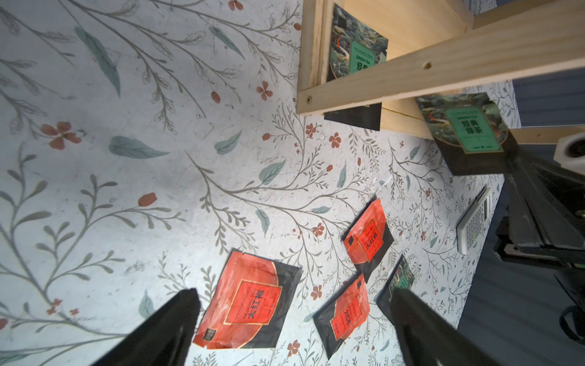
Along the direction of approach, how far does the orange-red packet at (346, 311) lie ahead of the tips?
Options: 0.361 meters | 0.161 meters | 0.108 meters | 0.241 meters
0.108 meters
What left-right shift would put the TCP in line with the orange-red packet at (346, 311)?
Options: right 0.072 meters | left 0.072 meters
right 0.072 meters
If the end effector should aim straight at the orange-red-fronted packet at (242, 322), what in-plane move is needed?
Options: left 0.047 meters / down 0.109 meters | left 0.047 meters / up 0.109 meters | right 0.047 meters / down 0.109 meters | right 0.047 meters / up 0.109 meters
left 0.047 meters / down 0.109 meters
Tell me whether the jaws would still fall short of the orange-red-fronted packet at (242, 322) once pushed 0.03 meters along their axis.
Options: No | Yes
Yes
